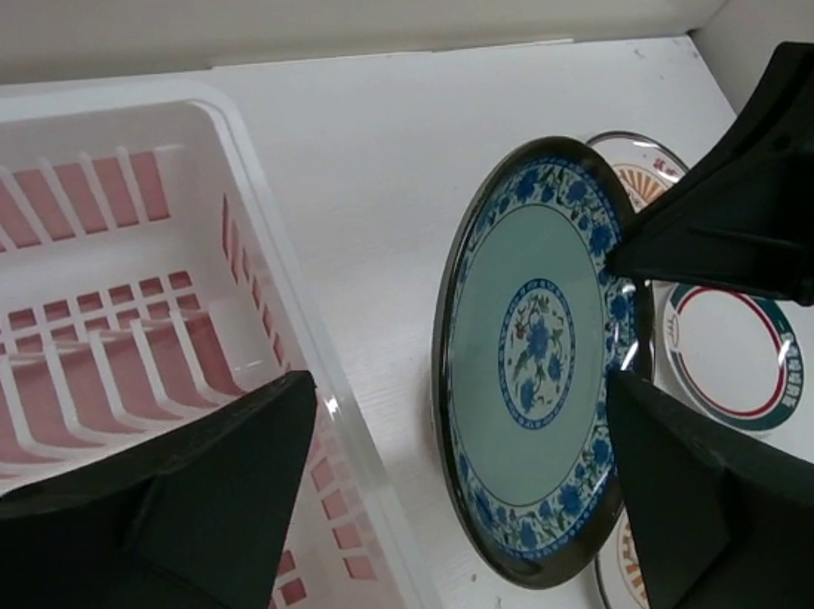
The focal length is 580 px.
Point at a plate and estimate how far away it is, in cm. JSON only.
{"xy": [535, 322], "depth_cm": 20.8}
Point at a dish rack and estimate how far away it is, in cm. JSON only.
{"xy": [153, 304], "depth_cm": 41.7}
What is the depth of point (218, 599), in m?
0.09
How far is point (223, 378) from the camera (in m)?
0.38
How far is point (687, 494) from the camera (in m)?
0.09
